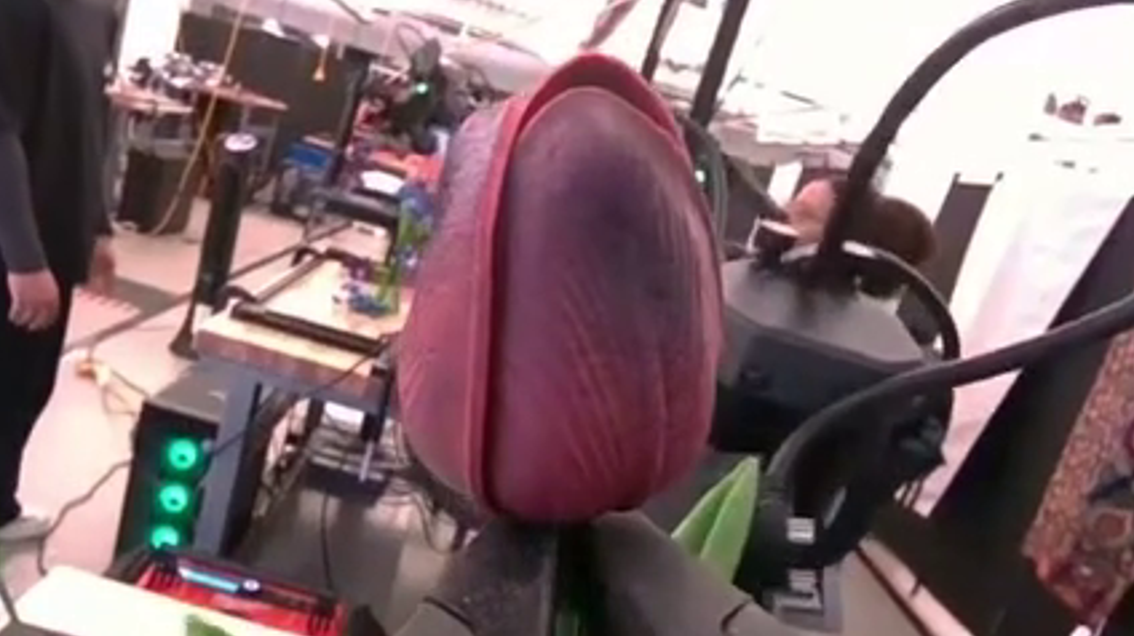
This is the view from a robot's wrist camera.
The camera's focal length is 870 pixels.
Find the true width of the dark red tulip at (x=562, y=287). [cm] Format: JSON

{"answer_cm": 3.4}

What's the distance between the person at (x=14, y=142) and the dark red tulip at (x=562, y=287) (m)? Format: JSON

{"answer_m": 1.774}

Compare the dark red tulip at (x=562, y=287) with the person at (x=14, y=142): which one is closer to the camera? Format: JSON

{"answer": "dark red tulip"}

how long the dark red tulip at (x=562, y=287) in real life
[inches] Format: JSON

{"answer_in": 2.1}

